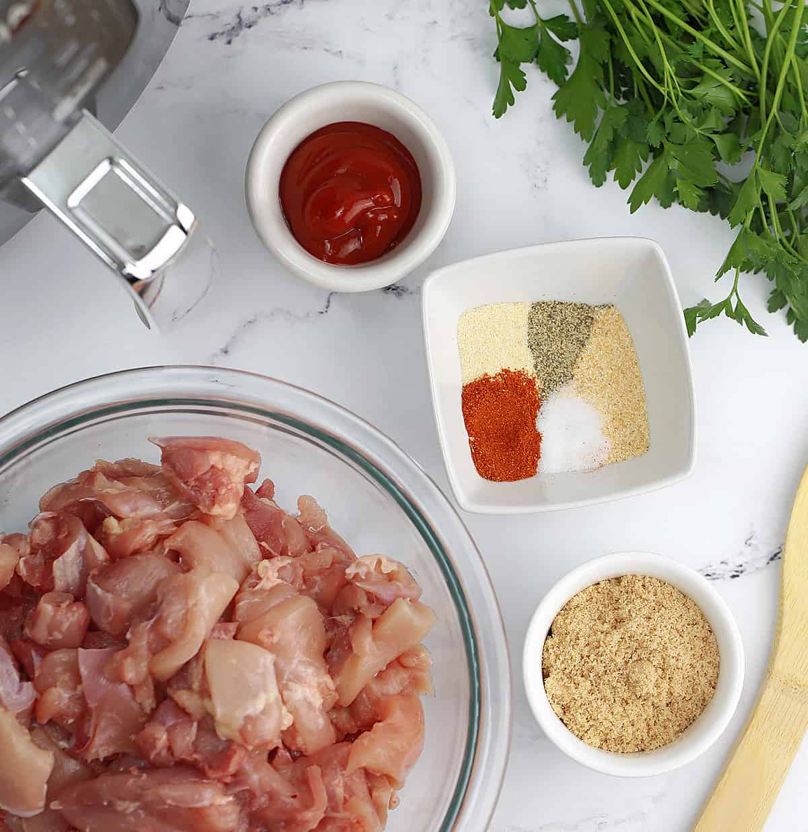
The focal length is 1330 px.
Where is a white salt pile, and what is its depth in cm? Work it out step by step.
Pixel: (571, 433)
Edge pixels: (558, 388), (580, 470)
Span in pixels = √((580 - 558)² + (470 - 388)²) = 85 px
Real span ≈ 3.6 cm
Distance = focal length · real span / span in pixels = 1330 · 3.6 / 85 = 56.3 cm
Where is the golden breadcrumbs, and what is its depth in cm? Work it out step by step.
Pixel: (630, 663)
Edge pixels: (571, 732), (687, 596)
Span in pixels = √((687 - 571)² + (732 - 596)²) = 179 px
Real span ≈ 7.1 cm
Distance = focal length · real span / span in pixels = 1330 · 7.1 / 179 = 52.8 cm
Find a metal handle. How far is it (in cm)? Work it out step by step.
Pixel: (112, 201)
Edge pixels: (55, 148), (172, 258)
Span in pixels = √((172 - 55)² + (258 - 148)²) = 161 px
Real span ≈ 5.4 cm
Distance = focal length · real span / span in pixels = 1330 · 5.4 / 161 = 44.6 cm
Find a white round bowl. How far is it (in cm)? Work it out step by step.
Pixel: (699, 726)
Edge pixels: (606, 555), (669, 769)
Span in pixels = √((669 - 606)² + (769 - 555)²) = 223 px
Real span ≈ 8.8 cm
Distance = focal length · real span / span in pixels = 1330 · 8.8 / 223 = 52.5 cm
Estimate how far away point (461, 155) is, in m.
0.56
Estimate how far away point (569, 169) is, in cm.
56.4
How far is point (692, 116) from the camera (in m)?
0.54
